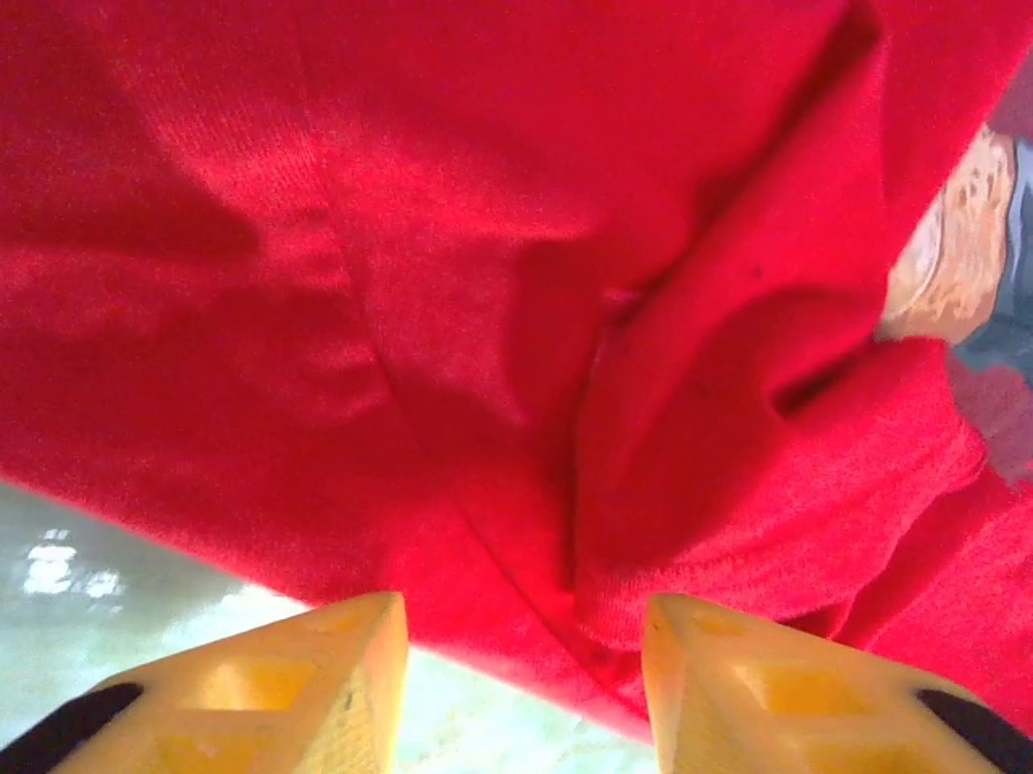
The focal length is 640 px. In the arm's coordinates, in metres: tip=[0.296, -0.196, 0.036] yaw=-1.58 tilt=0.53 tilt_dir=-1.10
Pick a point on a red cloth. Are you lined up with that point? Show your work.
Red cloth: pixel (472, 307)
Going straight down, the gripper lands at: (481, 536)
Offset right in the picture ~ -0.001 m
Offset up in the picture ~ 0.040 m
Picture right, in the arm's axes = (cos(yaw), sin(yaw)) = (cos(-1.58), sin(-1.58)) = (-0.009, -1.000)
Picture up, in the arm's axes = (-sin(yaw), cos(yaw)) = (1.000, -0.009)
Move = offset right * picture right + offset up * picture up = -0.001 * (-0.009, -1.000) + 0.040 * (1.000, -0.009) = (0.040, 0.001) m
Goal = tip + move = (0.296, -0.196) + (0.040, 0.001) = (0.336, -0.195) m
Distance to move = sqrt(0.040**2 + 0.001**2) = 0.040 m
Lined up (within 0.02 m)? 0.040 >= 0.02, so no
